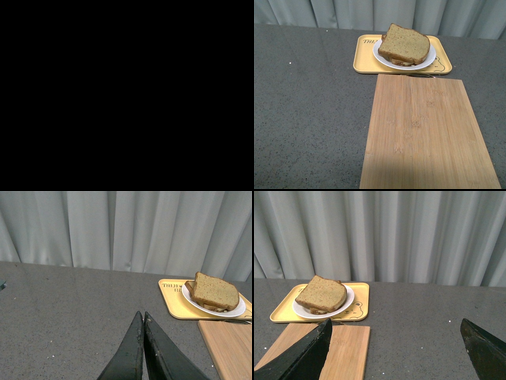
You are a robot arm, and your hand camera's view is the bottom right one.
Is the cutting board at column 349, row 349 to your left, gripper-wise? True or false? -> true
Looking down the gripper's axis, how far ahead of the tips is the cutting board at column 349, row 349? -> It's 17.6 centimeters.
